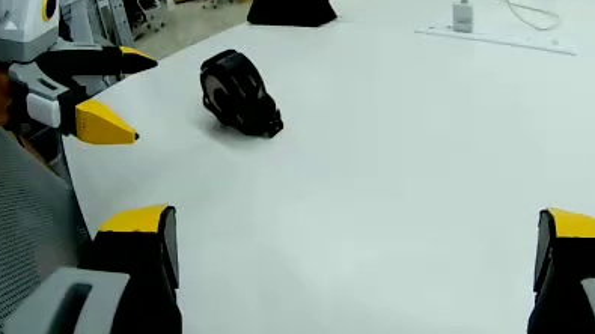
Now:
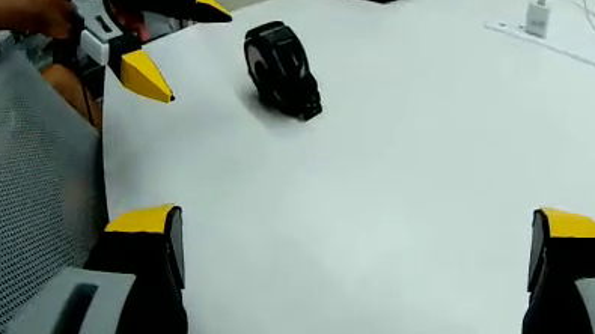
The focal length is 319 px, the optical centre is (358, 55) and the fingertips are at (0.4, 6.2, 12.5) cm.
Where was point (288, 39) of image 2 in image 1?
[244, 64]
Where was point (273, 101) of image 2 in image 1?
[236, 124]
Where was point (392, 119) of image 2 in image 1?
[350, 123]
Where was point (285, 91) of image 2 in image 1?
[246, 113]
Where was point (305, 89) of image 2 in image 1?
[265, 109]
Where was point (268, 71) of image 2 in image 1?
[229, 96]
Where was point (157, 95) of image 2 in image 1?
[119, 138]
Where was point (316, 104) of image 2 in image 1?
[277, 121]
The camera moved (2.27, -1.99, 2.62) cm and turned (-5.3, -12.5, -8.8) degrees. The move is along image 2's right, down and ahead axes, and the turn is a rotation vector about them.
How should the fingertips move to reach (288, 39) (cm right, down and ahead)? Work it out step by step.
Same point in image 1: (244, 64)
Lens distortion: too large to triangulate
Depth by eye ≈ 31.8 cm
Right of the camera = (x - centre x) * depth / focal length = (288 - 358) * 31.8 / 319 = -7.0 cm
Down from the camera = (y - centre y) * depth / focal length = (39 - 55) * 31.8 / 319 = -1.6 cm
Offset = (right, down, depth) - fingertips = (-7.0, -1.6, 31.8) - (0.4, 6.2, 12.5) = (-7.4, -7.8, 19.3) cm
Would closing now pinch that exact spot? no
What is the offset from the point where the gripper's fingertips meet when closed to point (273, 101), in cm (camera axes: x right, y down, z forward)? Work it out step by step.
Same point in image 1: (236, 124)
Lens distortion: too large to triangulate
Depth by eye ≈ 33.7 cm
Right of the camera ≈ -9.3 cm
Down from the camera ≈ 5.0 cm
Offset = (right, down, depth) - fingertips = (-9.3, 5.0, 33.7) - (0.4, 6.2, 12.5) = (-9.7, -1.2, 21.2) cm
Would closing now pinch that exact spot? no
